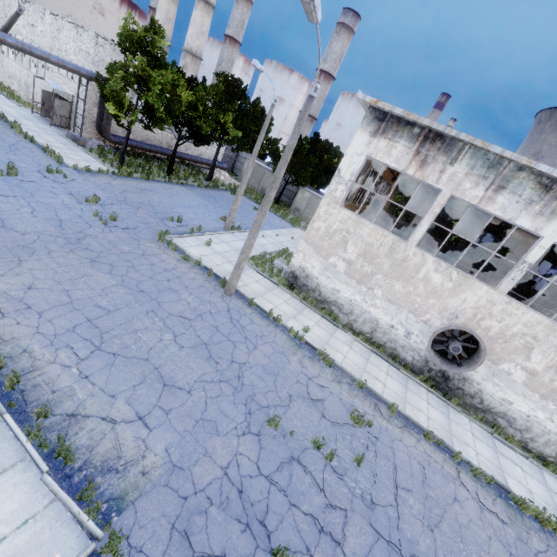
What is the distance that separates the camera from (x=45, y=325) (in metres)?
7.68

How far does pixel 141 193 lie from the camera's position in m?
19.2

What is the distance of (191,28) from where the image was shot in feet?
126

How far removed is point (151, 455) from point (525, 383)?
14.7m

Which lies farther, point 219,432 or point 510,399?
point 510,399

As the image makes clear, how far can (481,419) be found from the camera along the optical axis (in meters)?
12.9

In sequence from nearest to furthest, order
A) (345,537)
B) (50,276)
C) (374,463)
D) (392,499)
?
(345,537) < (392,499) < (374,463) < (50,276)

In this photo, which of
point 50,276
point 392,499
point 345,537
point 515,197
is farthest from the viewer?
point 515,197

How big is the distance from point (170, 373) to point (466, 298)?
491 inches

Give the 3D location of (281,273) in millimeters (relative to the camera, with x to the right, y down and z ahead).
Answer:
(194, -305, 17750)

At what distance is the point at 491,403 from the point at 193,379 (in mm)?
13376

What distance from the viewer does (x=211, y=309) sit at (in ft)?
37.7

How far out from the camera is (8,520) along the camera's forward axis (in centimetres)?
447

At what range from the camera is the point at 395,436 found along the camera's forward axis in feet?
32.1

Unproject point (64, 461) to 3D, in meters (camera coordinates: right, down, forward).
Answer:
(-3.99, 3.42, 5.20)

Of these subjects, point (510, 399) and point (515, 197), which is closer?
point (515, 197)

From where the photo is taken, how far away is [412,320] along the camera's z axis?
13.6 metres

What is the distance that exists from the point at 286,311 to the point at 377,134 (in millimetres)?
9318

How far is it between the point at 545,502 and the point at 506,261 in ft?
72.3

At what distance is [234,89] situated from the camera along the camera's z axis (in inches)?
1037

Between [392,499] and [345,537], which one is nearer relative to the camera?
[345,537]

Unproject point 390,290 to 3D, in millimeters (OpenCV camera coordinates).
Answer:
(5565, 585, 13859)

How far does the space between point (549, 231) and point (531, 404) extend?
7.43 m
